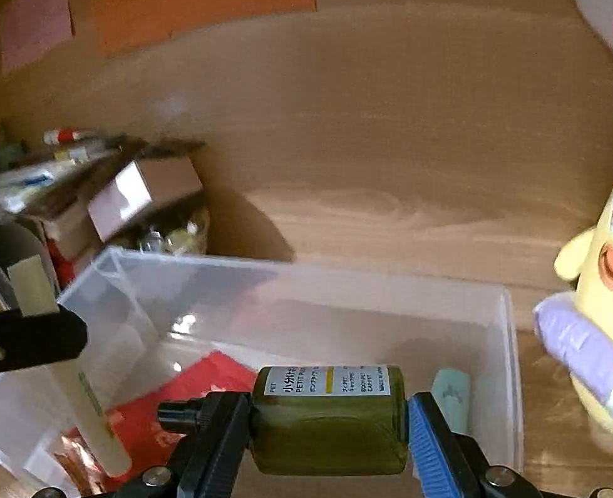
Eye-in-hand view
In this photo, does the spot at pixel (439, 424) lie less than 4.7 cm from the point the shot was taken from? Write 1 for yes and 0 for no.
0
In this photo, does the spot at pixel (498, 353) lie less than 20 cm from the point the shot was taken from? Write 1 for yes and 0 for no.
1
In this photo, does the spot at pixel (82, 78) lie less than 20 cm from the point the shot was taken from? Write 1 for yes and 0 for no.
0
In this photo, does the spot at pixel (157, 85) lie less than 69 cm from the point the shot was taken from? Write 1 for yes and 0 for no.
1
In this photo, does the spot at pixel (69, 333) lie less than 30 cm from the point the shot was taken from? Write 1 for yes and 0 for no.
1
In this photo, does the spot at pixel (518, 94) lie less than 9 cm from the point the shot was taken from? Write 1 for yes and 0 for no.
0
